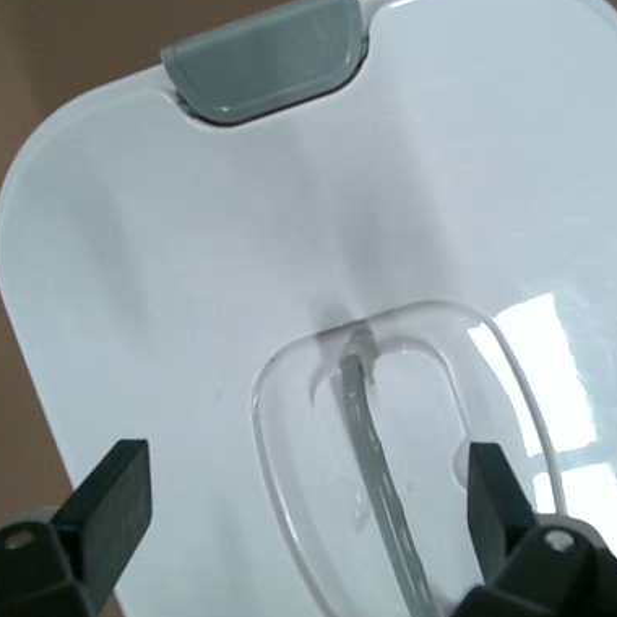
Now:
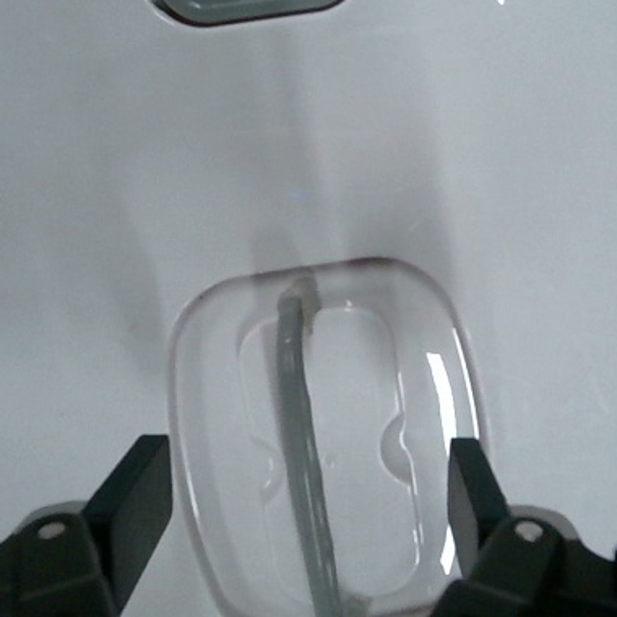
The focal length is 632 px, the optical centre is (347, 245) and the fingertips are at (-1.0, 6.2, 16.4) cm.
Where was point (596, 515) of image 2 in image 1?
out of view
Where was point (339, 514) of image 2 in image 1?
[426, 534]
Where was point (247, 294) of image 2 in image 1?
[312, 351]
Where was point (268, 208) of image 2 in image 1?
[317, 274]
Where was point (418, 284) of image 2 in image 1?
[464, 319]
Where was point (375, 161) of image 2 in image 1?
[407, 216]
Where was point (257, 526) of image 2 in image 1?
[355, 553]
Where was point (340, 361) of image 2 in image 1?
[404, 397]
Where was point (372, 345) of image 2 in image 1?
[432, 378]
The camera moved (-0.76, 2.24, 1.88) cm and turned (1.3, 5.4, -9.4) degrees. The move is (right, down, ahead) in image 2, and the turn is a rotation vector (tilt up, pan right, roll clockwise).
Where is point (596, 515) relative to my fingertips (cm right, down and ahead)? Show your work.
In image 1: out of view, so can't triangulate
Depth by eye ≈ 20.3 cm
Right of the camera ≈ 8.1 cm
Down from the camera ≈ 8.8 cm
From the fingertips = (right, down, depth) − fingertips = (8.1, 8.8, 20.3) − (-1.0, 6.2, 16.4) = (9.1, 2.6, 3.9) cm
Would the fingertips close on that exact spot? no
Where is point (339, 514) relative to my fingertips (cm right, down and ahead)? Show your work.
In image 1: (426, 534)
Lens distortion: small
Without the rotation = (426, 534) rotated by (-1.3, -5.4, 9.4) degrees = (317, 555)
Parallax in y = 555 − 514 = 41 px
Pixels from centre = 555 − 245 = 310 px
Depth = (focal length × move down − pixels from centre × move ahead) / parallax = (632 × 2.24 − 310 × 1.88) / 41 = (1415.68 − 582.8) / 41 = 832.88 / 41 = 20.3 cm
Right of the camera = (x − centre x) × depth / focal length = (339 − 347) × 20.3 / 632 = -0.3 cm
Down from the camera = (y − centre y) × depth / focal length = (514 − 245) × 20.3 / 632 = 8.6 cm
From the fingertips = (right, down, depth) − fingertips = (-0.3, 8.6, 20.3) − (-1.0, 6.2, 16.4) = (0.7, 2.4, 3.9) cm
Would the fingertips close on that exact spot? no
